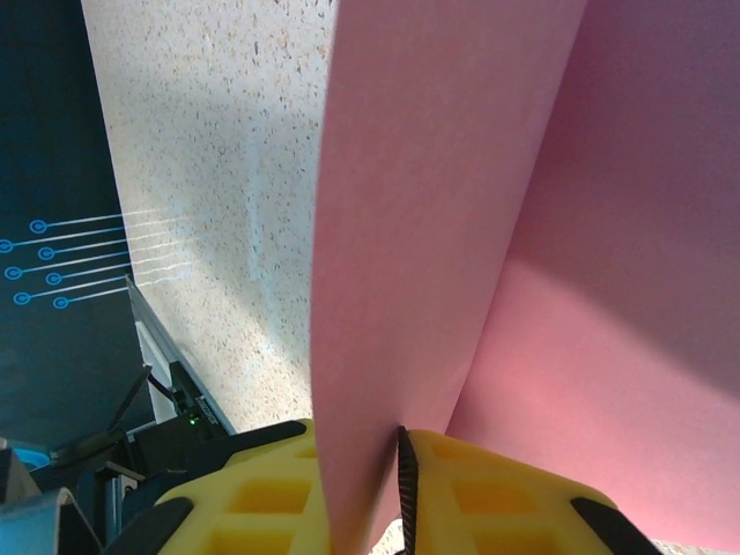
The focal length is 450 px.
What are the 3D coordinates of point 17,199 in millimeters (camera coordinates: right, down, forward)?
(-423, -99, 535)

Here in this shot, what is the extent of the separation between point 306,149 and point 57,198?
0.51 meters

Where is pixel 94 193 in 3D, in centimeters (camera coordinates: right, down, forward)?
(-35.6, -11.4, 57.6)

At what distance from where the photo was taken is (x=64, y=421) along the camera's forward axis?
0.68m

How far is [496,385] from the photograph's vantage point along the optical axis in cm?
14.1

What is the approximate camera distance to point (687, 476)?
0.10 metres

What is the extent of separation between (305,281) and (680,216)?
164 millimetres

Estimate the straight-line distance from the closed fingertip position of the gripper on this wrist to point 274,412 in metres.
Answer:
0.23

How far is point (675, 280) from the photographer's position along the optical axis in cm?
9.4

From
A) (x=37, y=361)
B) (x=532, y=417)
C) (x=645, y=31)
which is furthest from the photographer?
(x=37, y=361)

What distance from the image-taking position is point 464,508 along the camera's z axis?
6.9 cm

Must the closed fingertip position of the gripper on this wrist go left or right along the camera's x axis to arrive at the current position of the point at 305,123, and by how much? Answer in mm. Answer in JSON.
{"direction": "left", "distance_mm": 29}

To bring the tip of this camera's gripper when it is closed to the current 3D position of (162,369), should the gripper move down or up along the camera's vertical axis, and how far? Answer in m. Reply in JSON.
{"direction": "down", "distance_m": 0.077}

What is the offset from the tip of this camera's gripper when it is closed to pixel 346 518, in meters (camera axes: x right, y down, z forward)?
(-0.005, 0.003, -0.021)

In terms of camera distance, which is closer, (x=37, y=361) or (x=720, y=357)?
(x=720, y=357)

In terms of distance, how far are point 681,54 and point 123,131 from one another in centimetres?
49.8

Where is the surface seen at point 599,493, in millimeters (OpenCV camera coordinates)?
(32, 30, 64)

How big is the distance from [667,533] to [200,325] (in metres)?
0.36

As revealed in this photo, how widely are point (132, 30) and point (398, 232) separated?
15.47 inches

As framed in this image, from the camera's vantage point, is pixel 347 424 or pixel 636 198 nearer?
pixel 347 424

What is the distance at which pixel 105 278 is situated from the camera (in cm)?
63.0

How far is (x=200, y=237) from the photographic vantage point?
1.106 feet

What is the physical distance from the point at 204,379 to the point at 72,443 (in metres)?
0.12

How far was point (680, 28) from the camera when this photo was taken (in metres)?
0.08

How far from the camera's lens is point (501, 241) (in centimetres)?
11.7

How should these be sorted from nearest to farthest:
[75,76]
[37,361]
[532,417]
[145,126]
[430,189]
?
[430,189] < [532,417] < [145,126] < [75,76] < [37,361]
